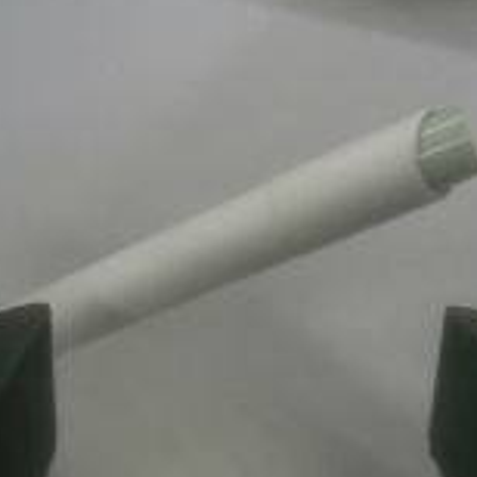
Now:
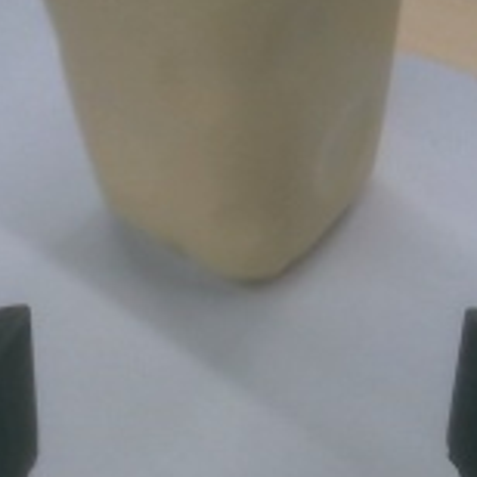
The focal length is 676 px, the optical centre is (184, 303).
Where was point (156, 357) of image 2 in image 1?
[416, 59]
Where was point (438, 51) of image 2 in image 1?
out of view
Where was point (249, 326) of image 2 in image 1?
out of view
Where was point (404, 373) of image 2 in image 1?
out of view
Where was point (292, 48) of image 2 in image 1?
out of view
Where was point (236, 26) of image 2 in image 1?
out of view
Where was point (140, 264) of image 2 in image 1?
out of view
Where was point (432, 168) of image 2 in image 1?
out of view
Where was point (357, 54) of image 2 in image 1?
out of view
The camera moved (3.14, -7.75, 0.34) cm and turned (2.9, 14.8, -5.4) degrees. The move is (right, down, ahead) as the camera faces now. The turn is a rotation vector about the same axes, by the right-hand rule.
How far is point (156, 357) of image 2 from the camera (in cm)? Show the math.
Match in image 1: (416, 59)
Lens distortion: small
With the camera's turn undone = (416, 59) rotated by (-2.9, -14.8, 5.4) degrees = (250, 123)
Shift in y = 123 - 357 = -234 px
Pixels from centre = 123 - 303 = -180 px
Depth = (focal length * move down - pixels from centre * move ahead) / shift = (676 * (-7.75) - (-180) * 0.34) / (-234) = (-5239 - (-61.2)) / (-234) = -5177.8 / (-234) = 22.1 cm
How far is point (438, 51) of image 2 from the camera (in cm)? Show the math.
Match in image 1: out of view, so can't triangulate
Depth by eye: about 33.6 cm
